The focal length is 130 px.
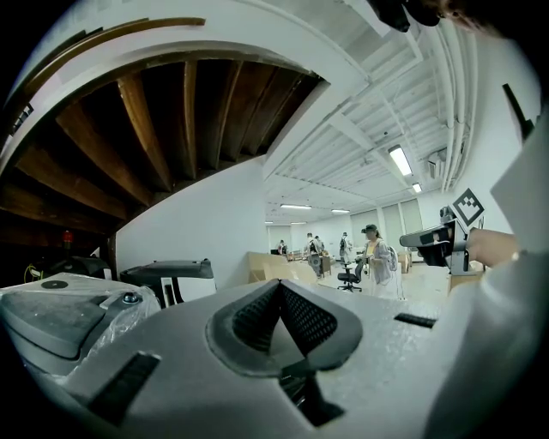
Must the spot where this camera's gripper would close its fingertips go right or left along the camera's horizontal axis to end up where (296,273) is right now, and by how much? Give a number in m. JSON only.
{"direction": "right", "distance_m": 0.166}

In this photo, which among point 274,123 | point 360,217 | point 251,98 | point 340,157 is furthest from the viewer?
point 360,217

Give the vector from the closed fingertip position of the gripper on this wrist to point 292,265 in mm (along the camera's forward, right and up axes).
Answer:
(1026, 133, -387)

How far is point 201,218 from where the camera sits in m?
1.278

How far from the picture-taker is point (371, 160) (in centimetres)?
157.2

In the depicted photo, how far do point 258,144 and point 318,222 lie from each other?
5102mm

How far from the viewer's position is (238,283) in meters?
1.394

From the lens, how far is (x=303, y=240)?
5.873 meters

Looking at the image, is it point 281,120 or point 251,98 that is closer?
point 251,98

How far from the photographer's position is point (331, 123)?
3.752ft

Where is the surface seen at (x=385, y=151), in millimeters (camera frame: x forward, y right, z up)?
(1681, 1861, 1130)

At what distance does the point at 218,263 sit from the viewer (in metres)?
1.315

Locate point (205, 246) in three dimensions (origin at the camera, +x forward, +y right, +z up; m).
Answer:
(1.268, -0.762, -0.314)

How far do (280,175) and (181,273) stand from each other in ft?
7.911

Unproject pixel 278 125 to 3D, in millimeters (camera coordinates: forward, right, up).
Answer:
(1342, 20, 1084)

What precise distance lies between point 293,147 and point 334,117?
0.616m

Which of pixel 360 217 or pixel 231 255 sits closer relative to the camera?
pixel 231 255

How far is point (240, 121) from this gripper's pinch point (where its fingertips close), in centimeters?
122.9

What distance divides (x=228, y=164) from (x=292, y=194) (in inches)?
96.75

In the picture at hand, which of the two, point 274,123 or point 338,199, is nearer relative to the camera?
point 274,123

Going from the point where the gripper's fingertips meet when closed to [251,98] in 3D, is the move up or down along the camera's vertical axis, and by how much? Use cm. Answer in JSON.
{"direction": "up", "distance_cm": 91.2}

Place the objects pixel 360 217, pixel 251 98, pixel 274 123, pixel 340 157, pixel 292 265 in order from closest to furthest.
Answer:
pixel 251 98 < pixel 292 265 < pixel 274 123 < pixel 340 157 < pixel 360 217

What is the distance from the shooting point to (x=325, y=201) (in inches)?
175.58

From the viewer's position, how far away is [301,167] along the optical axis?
7.842 feet

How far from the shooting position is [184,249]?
1153 mm

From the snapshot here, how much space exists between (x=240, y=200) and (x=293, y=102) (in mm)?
1231

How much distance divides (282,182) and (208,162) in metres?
1.907
